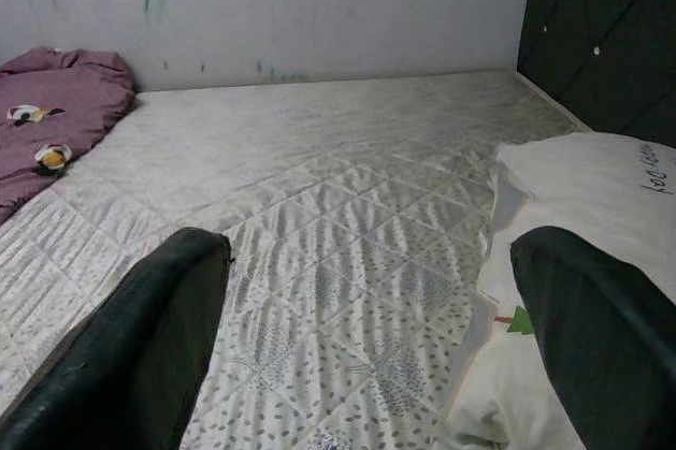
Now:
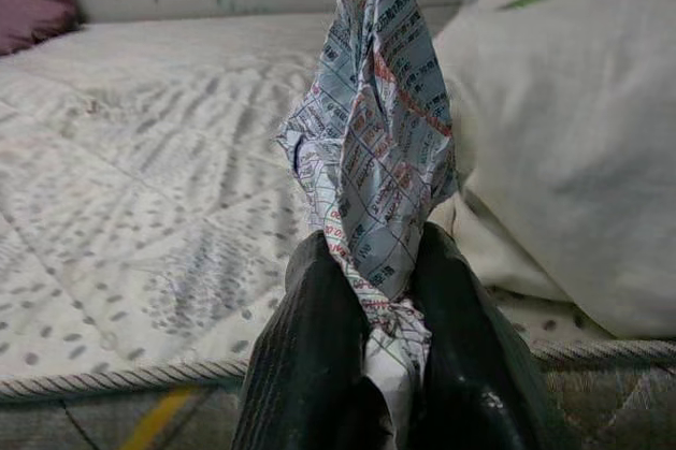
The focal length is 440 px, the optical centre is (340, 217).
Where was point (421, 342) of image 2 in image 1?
out of view
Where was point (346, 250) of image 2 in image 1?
out of view
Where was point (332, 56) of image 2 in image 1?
moved
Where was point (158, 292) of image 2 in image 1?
out of view
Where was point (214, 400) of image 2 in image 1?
out of view
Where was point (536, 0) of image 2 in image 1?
hidden
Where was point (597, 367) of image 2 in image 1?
out of view
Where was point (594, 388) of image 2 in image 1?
out of view
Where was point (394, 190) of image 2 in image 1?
out of view
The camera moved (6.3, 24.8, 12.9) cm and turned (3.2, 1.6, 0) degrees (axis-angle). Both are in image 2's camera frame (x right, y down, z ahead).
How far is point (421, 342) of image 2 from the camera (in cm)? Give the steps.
In image 1: out of view, so can't triangulate
Estimated depth ~ 6.0 cm
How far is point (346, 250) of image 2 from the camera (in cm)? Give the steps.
In image 1: out of view, so can't triangulate
Estimated depth ~ 6.6 cm
